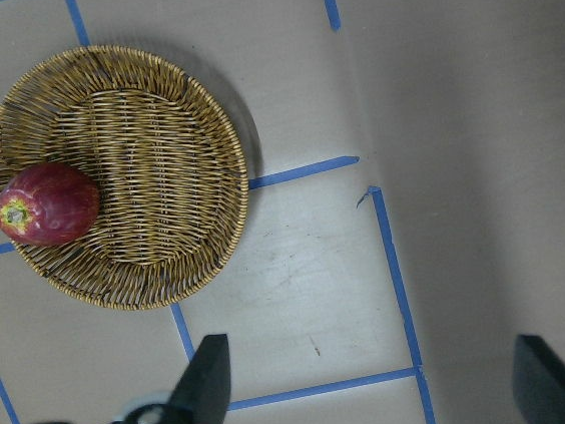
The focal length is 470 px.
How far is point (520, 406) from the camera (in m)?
0.133
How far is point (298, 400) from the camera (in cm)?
52.0
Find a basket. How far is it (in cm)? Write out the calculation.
Position in the image: (150, 165)
Edges: (124, 46), (124, 309)
Apparent size = 309 − 46 = 263 px
Real size ≈ 25.2 cm
Distance = focal length × real size / apparent size = 470 × 25.2 / 263 = 45.0 cm
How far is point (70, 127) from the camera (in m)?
0.462
